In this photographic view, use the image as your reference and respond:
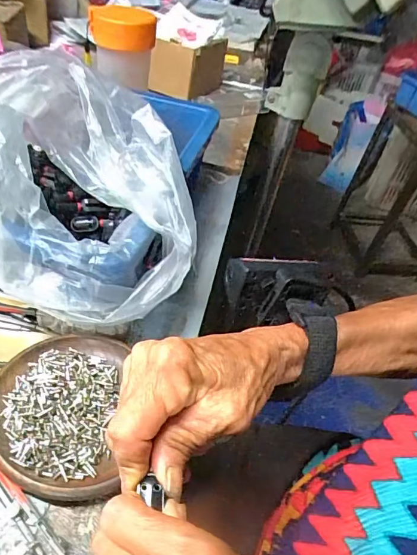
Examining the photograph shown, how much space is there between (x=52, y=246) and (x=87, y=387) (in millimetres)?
94

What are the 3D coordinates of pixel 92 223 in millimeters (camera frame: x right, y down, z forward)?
(-98, -42, 369)

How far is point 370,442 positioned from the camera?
254 millimetres

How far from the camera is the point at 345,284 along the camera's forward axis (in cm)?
163.8

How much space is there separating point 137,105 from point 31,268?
0.510ft

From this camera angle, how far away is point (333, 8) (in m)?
0.556

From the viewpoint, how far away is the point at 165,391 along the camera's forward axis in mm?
191

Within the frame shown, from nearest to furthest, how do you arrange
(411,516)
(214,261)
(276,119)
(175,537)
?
(175,537) < (411,516) < (214,261) < (276,119)

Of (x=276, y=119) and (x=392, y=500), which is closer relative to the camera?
(x=392, y=500)

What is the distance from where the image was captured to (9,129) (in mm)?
276

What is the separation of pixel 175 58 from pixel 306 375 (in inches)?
22.61

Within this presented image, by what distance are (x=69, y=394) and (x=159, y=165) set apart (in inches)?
7.36

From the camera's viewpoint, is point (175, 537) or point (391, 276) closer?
point (175, 537)

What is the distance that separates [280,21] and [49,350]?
490 mm

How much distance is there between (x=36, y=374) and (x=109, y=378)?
49mm

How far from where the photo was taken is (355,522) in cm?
23.0

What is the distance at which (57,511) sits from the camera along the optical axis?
0.733 ft

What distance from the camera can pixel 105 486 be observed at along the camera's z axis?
0.744 feet

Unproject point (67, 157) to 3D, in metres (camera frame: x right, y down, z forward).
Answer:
(-0.115, -0.092, 0.362)

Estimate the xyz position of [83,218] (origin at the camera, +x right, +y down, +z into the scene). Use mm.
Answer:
(-106, -47, 368)

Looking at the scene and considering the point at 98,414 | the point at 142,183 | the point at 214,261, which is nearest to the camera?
the point at 98,414

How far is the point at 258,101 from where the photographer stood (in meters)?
0.740
